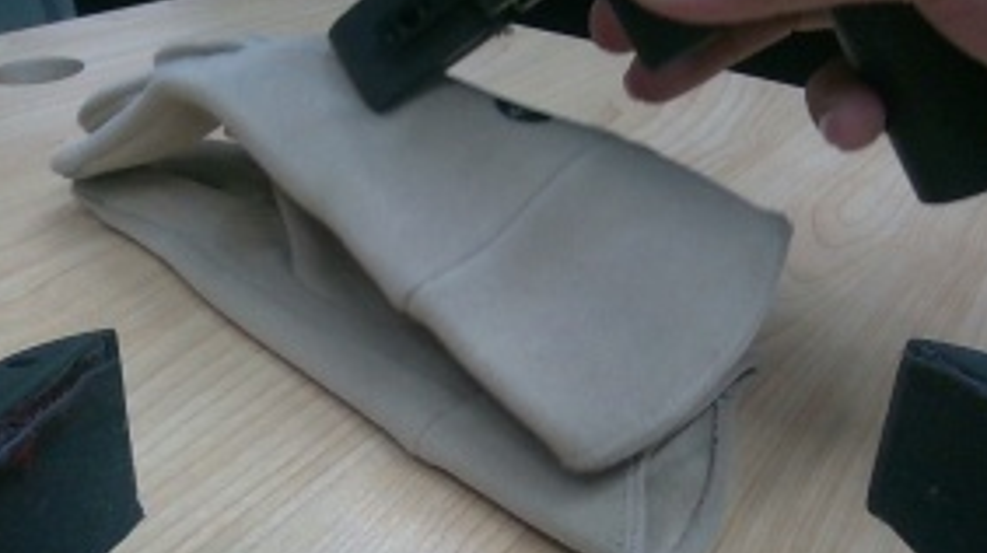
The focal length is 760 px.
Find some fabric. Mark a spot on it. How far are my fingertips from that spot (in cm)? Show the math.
Where the fingertips would meet: at (495, 386), depth ≈ 11.4 cm
Fabric: at (477, 260), depth ≈ 17.8 cm
Forward = object depth - fingertip depth = 17.8 - 11.4 = 6.4 cm
Right of the fingertips ≈ 0.1 cm
Down from the fingertips ≈ -2.5 cm
Distance = sqrt(forward^2 + right^2 + down^2) = sqrt(6.4^2 + 0.1^2 + (-2.5)^2) = 6.9 cm
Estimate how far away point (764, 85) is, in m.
0.401
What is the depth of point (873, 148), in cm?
33.6
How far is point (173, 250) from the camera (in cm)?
24.7
